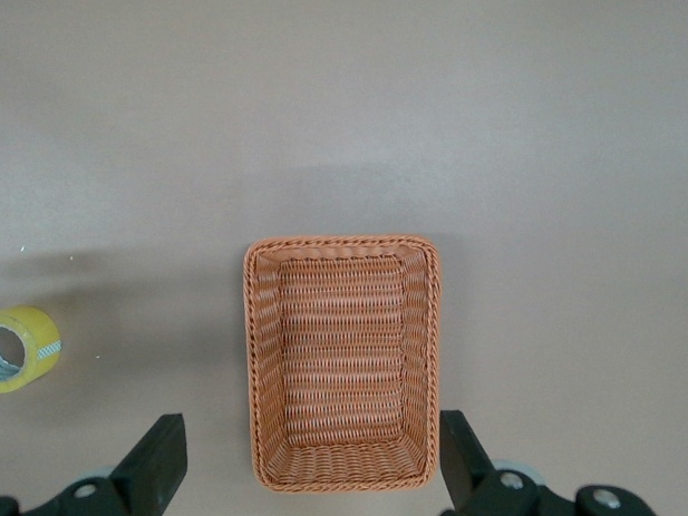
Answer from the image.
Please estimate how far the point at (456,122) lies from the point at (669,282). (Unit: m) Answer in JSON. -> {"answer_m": 0.373}
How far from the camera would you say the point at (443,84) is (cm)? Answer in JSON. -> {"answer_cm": 56.7}
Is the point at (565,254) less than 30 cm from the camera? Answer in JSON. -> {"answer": false}
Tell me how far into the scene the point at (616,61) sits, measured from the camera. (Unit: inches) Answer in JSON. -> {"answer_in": 22.2}
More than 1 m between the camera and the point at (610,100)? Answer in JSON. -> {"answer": false}
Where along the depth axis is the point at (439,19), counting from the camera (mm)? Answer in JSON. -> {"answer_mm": 558}
